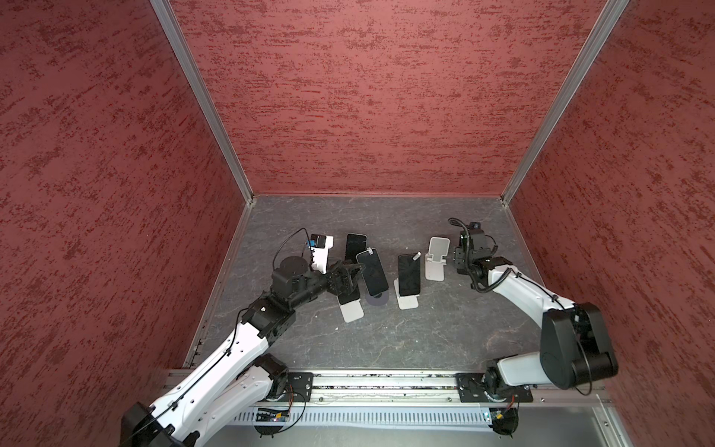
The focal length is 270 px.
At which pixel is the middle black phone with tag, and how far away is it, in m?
(408, 266), 0.887 m
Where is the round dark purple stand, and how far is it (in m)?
(380, 299), 0.926 m
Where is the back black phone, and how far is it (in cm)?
(355, 243), 94.5 cm
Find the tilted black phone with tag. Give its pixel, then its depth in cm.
(371, 265), 85.2 cm
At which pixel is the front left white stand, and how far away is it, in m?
(351, 310), 0.891 m
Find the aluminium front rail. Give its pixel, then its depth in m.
(330, 386), 0.767 m
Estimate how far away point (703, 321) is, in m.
0.541
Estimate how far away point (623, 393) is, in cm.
70.6
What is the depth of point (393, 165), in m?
1.121
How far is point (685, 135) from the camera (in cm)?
57.1
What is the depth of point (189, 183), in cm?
85.6
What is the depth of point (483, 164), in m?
1.130
